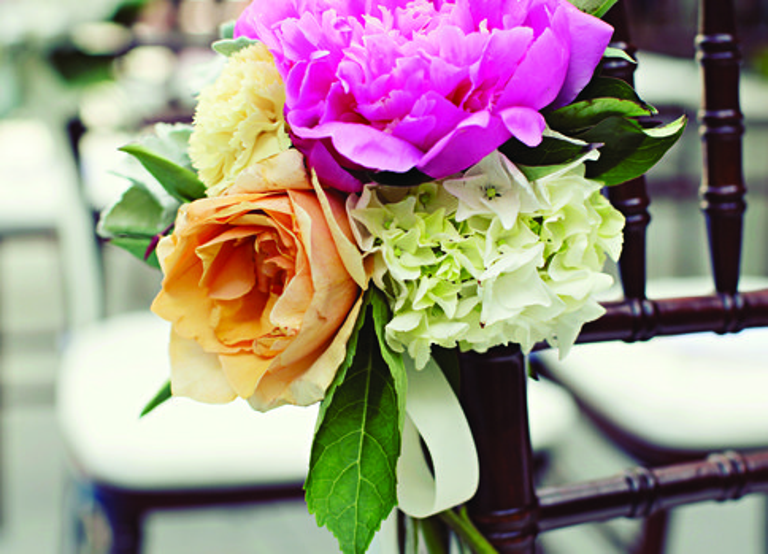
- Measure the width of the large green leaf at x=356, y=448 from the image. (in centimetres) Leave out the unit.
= 3.5
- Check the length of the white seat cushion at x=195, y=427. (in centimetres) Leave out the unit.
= 42.1
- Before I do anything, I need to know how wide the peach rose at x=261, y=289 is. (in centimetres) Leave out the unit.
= 10.7
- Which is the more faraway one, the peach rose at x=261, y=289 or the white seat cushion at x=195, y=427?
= white seat cushion
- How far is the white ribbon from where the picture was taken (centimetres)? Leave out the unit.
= 50.1
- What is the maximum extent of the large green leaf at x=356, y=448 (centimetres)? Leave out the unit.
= 10.1
